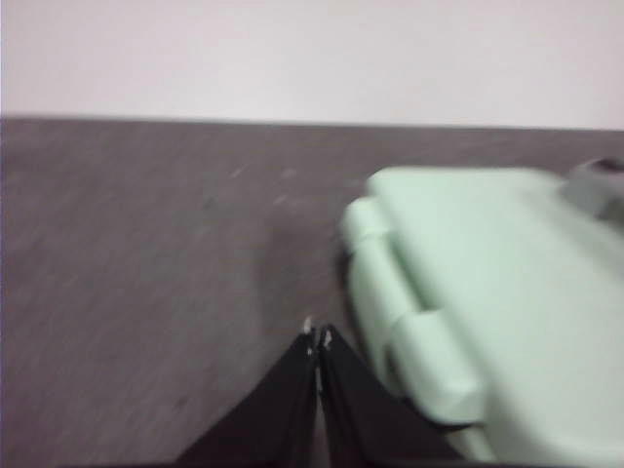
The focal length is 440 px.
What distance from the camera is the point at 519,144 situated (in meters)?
0.696

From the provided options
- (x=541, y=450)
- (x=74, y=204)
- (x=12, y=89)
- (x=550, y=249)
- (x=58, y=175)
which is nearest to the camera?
(x=541, y=450)

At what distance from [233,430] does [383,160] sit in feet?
1.818

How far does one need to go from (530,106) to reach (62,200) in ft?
2.360

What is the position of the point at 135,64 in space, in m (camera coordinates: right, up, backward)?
(-0.258, 0.238, -0.624)

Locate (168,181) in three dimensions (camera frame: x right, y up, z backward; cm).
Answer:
(-16.9, 5.9, -49.5)

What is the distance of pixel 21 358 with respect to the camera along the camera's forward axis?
0.276 meters

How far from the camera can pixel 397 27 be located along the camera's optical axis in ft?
2.151

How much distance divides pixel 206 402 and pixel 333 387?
0.193 meters

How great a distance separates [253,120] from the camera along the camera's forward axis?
69.6cm

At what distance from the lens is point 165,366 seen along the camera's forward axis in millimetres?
280

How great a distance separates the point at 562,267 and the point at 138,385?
0.256 metres

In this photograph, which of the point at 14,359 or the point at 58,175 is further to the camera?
the point at 58,175

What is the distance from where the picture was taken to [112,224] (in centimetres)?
41.1

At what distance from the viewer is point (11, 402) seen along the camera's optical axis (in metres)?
0.250

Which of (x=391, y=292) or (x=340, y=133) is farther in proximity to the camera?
(x=340, y=133)

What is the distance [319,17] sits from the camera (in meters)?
0.631
